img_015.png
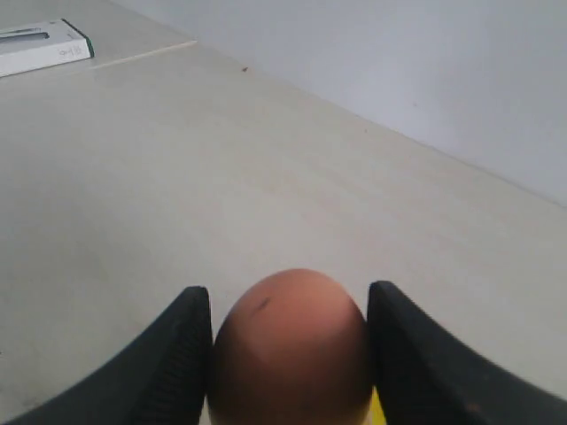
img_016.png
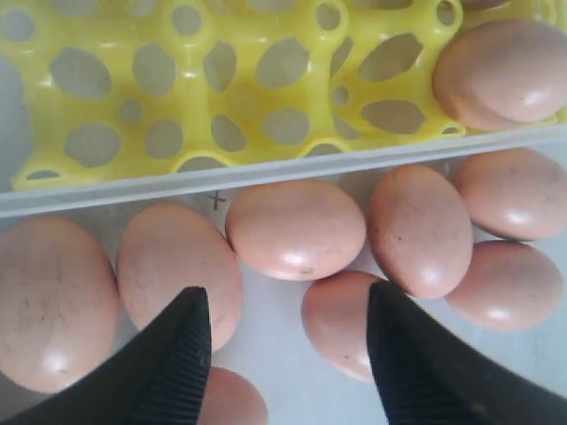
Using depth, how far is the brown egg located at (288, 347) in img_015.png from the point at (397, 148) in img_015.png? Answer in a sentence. A straight line from the brown egg located at (288, 347) in img_015.png to the point at (397, 148) in img_015.png would be 12.4 inches long.
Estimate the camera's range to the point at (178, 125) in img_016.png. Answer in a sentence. The camera is separated from the point at (178, 125) in img_016.png by 6.3 inches.
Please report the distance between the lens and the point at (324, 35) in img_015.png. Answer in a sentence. The point at (324, 35) in img_015.png has a depth from the camera of 16.7 inches.
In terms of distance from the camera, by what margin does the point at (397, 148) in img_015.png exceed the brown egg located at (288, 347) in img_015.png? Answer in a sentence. With the brown egg located at (288, 347) in img_015.png set to zero depth, the point at (397, 148) in img_015.png sits at 11.4 inches.
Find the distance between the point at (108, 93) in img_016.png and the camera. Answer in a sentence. The distance from the camera to the point at (108, 93) in img_016.png is 6.5 inches.
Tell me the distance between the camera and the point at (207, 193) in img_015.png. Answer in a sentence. The camera is separated from the point at (207, 193) in img_015.png by 13.1 inches.
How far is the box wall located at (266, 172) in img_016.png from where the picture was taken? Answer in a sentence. The range from the camera to the box wall located at (266, 172) in img_016.png is 5.3 inches.
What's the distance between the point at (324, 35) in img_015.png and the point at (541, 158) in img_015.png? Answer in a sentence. A straight line from the point at (324, 35) in img_015.png to the point at (541, 158) in img_015.png would be 8.7 inches long.
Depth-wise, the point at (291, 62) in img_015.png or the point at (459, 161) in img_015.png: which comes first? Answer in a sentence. Of the two, the point at (291, 62) in img_015.png and the point at (459, 161) in img_015.png, the one nearest the camera is the point at (459, 161) in img_015.png.
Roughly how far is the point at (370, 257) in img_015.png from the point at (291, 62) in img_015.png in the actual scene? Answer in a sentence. The point at (370, 257) in img_015.png and the point at (291, 62) in img_015.png are 10.7 inches apart.
